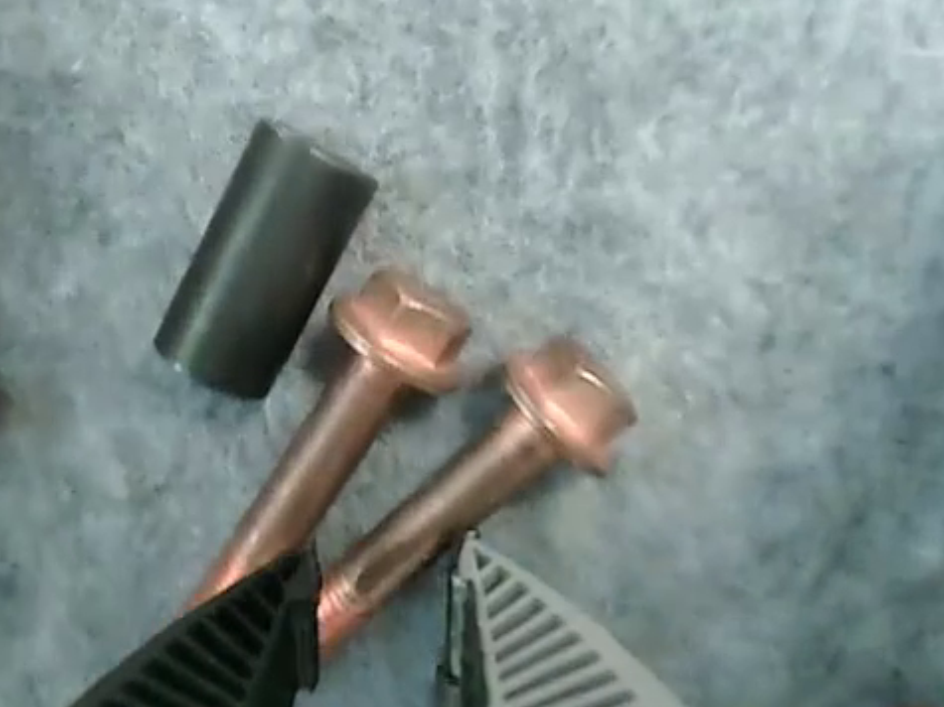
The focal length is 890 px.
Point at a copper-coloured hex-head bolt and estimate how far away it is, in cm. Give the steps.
Pixel: (569, 412)
Opposite edges: (340, 558), (613, 379)
Size in the image = sqrt((613 - 340)^2 + (558 - 379)^2) = 326 px
Real size ≈ 4.8 cm
Depth = focal length * real size / size in the image = 890 * 4.8 / 326 = 13.1 cm
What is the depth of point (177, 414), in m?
0.146
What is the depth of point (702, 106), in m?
0.124
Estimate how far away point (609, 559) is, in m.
0.136
